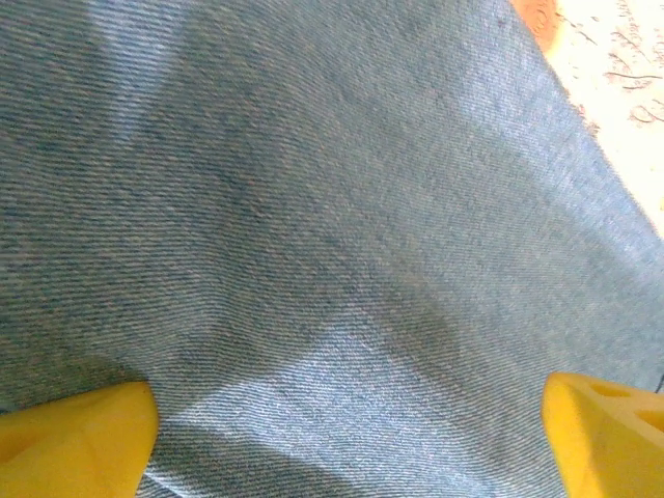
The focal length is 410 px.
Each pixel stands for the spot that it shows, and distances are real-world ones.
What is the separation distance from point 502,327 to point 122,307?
0.416 feet

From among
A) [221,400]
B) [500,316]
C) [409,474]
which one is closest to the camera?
[221,400]

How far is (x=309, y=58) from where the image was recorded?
108 mm

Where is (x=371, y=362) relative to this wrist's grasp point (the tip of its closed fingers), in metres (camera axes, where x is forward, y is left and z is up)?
(0.025, -0.009, 0.001)

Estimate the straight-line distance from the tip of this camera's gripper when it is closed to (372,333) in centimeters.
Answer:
2.8

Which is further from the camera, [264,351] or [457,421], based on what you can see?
[457,421]

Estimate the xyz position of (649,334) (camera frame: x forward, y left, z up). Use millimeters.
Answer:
(200, -157, -42)

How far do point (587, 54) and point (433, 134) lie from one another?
4.02 inches

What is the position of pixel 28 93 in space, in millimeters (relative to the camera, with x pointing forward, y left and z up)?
(78, 60, 30)

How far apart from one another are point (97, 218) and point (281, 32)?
64 millimetres

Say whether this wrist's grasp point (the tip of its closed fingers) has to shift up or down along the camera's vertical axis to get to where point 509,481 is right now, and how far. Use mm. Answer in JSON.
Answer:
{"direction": "down", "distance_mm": 49}

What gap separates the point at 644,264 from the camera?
20.1 centimetres

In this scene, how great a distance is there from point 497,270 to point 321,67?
3.83 inches

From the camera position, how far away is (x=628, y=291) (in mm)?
195

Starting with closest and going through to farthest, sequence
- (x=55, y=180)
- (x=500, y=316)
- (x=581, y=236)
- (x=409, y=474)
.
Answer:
(x=55, y=180), (x=409, y=474), (x=500, y=316), (x=581, y=236)

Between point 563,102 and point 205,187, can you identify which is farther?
point 563,102

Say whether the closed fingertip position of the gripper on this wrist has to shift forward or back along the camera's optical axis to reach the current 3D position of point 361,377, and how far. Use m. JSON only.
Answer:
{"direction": "forward", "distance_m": 0.024}

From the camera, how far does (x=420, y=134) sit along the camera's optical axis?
5.23 inches

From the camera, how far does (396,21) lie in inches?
4.86

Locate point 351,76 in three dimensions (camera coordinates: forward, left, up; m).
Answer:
(0.118, -0.005, 0.051)

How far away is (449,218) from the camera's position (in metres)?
0.14

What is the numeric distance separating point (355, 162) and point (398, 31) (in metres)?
0.04

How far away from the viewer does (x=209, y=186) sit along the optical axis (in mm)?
97

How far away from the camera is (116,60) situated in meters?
0.08

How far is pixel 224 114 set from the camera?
0.10 meters

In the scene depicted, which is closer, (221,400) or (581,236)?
(221,400)
